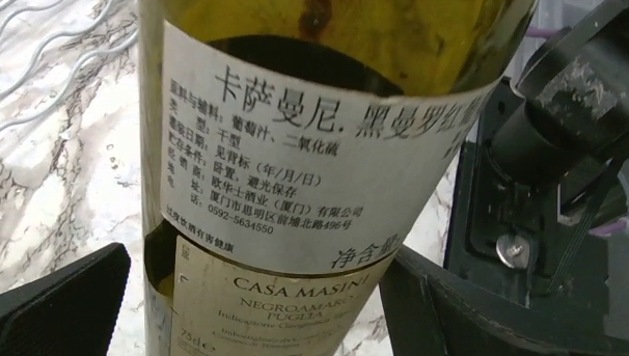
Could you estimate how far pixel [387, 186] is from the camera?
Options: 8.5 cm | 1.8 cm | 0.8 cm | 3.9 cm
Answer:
8.5 cm
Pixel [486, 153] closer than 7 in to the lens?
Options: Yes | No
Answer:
No
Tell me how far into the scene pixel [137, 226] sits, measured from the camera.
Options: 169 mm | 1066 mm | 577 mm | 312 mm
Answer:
312 mm
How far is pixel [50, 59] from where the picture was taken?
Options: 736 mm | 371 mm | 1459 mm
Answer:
371 mm
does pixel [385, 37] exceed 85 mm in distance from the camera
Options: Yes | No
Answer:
No
